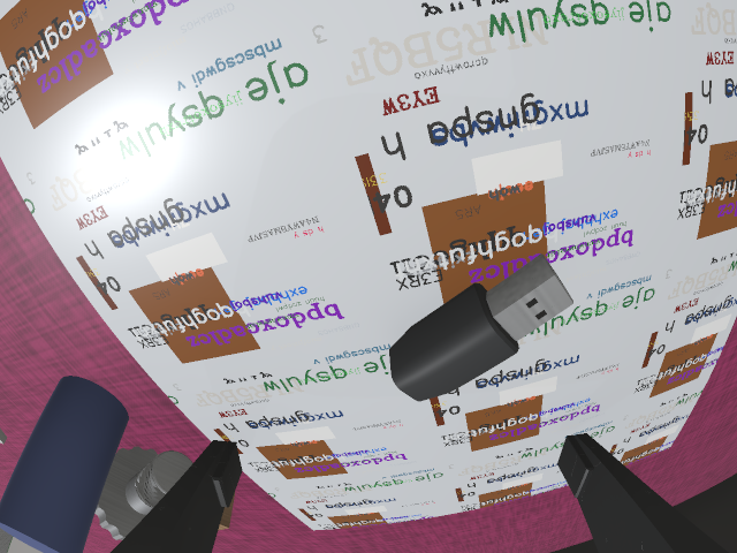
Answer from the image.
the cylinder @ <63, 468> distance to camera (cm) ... 10
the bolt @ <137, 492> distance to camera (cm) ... 13
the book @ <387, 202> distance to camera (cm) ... 6
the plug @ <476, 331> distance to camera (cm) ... 6
